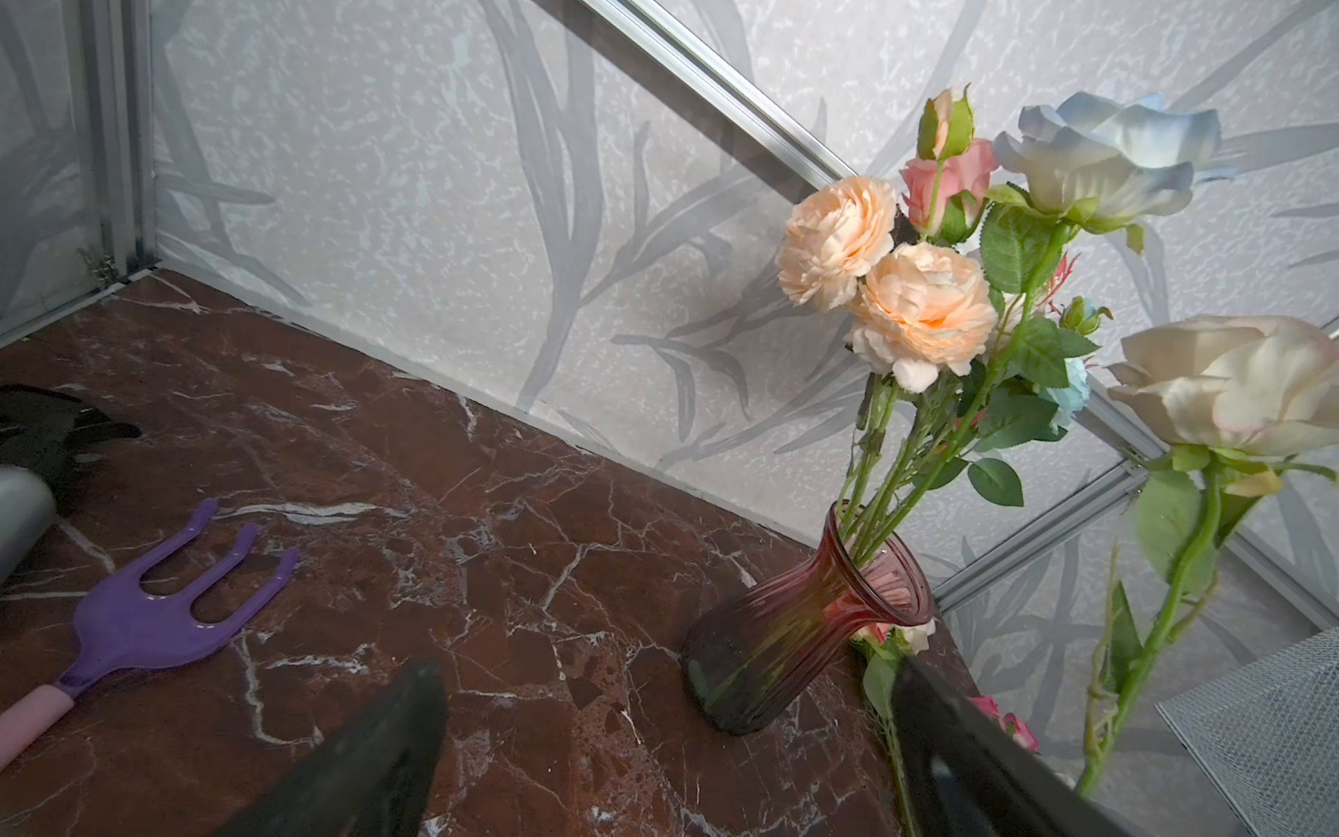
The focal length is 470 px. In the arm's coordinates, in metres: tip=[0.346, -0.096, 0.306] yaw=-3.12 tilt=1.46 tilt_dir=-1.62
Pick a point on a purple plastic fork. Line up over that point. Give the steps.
Purple plastic fork: pixel (167, 602)
Spot straight below the gripper: below the picture
Error right in the picture ≈ -0.171 m
Error up in the picture ≈ 0.125 m
Picture right, in the arm's axes = (cos(yaw), sin(yaw)) = (cos(-3.12), sin(-3.12)) = (-1.000, -0.022)
Picture up, in the arm's axes = (-sin(yaw), cos(yaw)) = (0.022, -1.000)
Move = error right × picture right + error up × picture up = -0.171 × (-1.000, -0.022) + 0.125 × (0.022, -1.000) = (0.174, -0.121) m
New position = tip + move = (0.346, -0.096) + (0.174, -0.121) = (0.520, -0.217) m
Distance to move = √(0.174² + (-0.121)²) = 0.212 m
Already lined up (within 0.02 m)? 0.212 ≥ 0.02, so no
